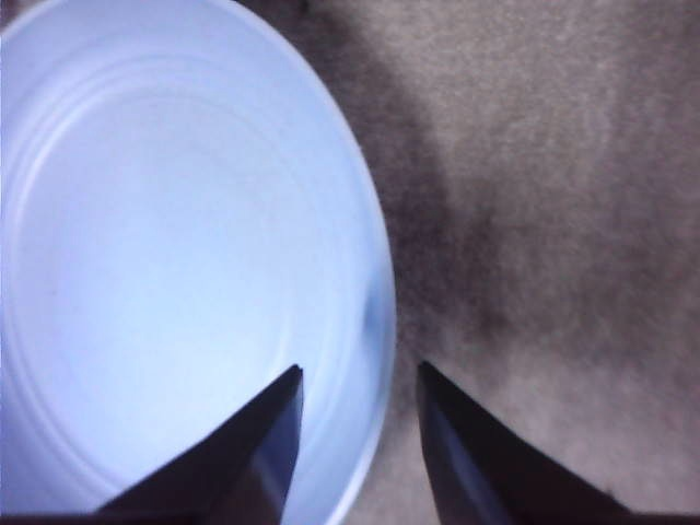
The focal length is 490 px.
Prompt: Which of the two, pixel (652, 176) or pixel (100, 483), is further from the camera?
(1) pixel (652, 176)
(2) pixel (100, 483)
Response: (2) pixel (100, 483)

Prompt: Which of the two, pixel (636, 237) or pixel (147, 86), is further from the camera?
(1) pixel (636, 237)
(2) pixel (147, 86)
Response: (2) pixel (147, 86)

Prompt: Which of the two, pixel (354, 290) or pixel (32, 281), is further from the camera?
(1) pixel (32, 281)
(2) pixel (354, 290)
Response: (1) pixel (32, 281)

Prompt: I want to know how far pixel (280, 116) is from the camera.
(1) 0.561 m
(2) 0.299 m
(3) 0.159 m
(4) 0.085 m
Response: (3) 0.159 m

